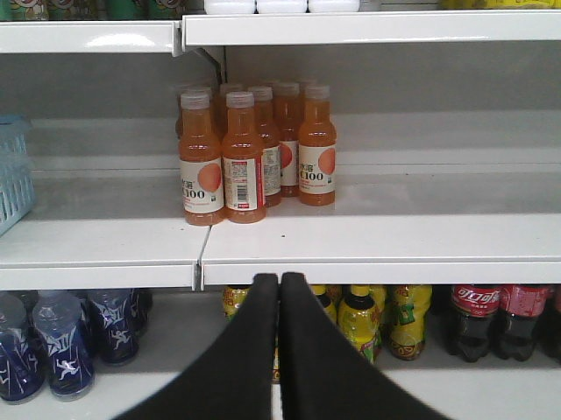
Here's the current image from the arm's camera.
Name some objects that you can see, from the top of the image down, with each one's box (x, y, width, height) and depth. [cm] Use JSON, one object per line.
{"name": "orange juice bottle", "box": [273, 82, 29, 115], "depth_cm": 73.3}
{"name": "orange juice bottle", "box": [215, 83, 28, 50], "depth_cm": 65.0}
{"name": "orange juice bottle", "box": [299, 85, 38, 121], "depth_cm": 69.9}
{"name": "orange juice bottle", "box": [248, 86, 33, 121], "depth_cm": 68.2}
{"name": "orange juice bottle", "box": [223, 92, 43, 131], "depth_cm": 63.6}
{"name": "orange juice bottle", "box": [179, 92, 45, 134], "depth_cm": 63.1}
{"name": "cola bottle", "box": [444, 284, 57, 78], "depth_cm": 75.4}
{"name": "cola bottle", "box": [493, 284, 56, 77], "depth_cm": 77.2}
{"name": "yellow bottle", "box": [337, 284, 42, 79], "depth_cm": 68.2}
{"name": "dark blue bottle", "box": [88, 289, 50, 76], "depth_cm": 78.2}
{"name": "dark blue bottle", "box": [33, 290, 62, 111], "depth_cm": 68.7}

